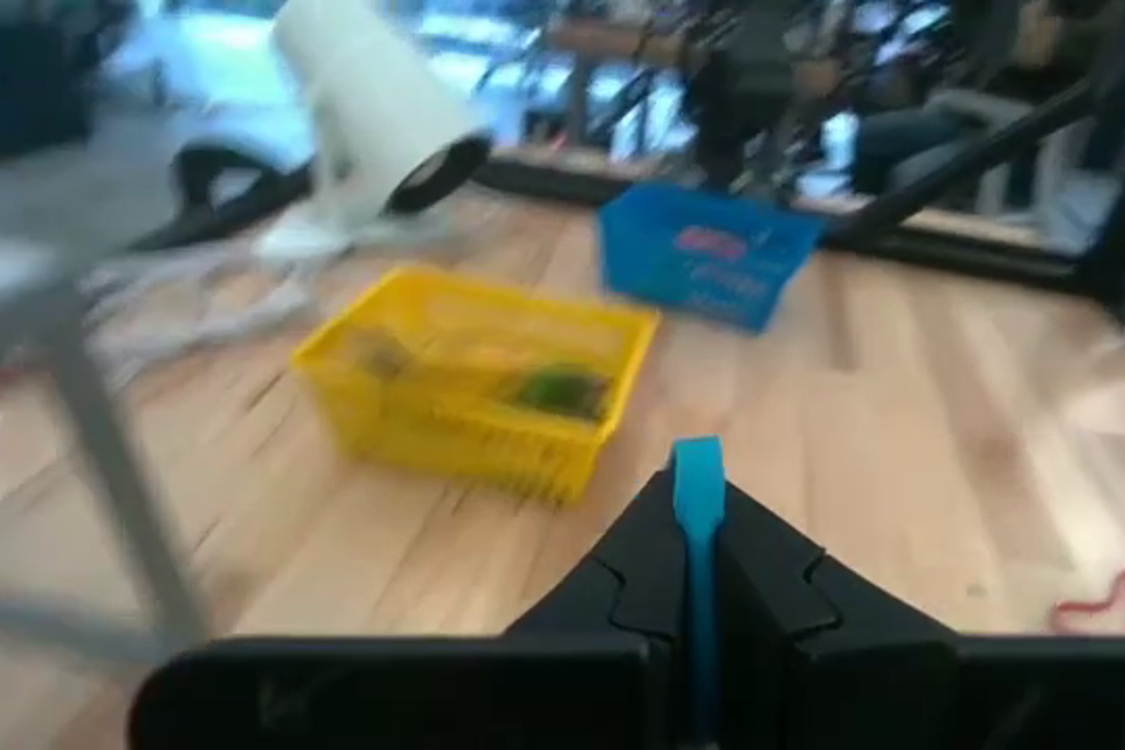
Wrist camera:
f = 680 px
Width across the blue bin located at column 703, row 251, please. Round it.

About 14 centimetres.

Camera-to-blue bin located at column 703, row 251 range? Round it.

About 46 centimetres.

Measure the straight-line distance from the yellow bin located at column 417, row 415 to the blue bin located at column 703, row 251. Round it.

About 24 centimetres.

